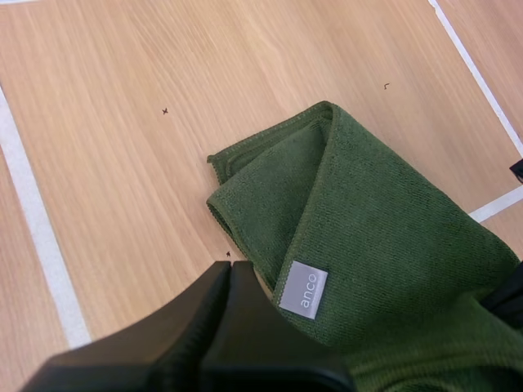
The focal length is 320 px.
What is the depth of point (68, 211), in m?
0.212
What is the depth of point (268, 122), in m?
0.270
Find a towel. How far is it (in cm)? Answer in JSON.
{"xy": [315, 193], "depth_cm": 22.6}
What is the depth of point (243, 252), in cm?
22.7
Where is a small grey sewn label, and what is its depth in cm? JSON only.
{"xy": [304, 287], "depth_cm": 21.0}
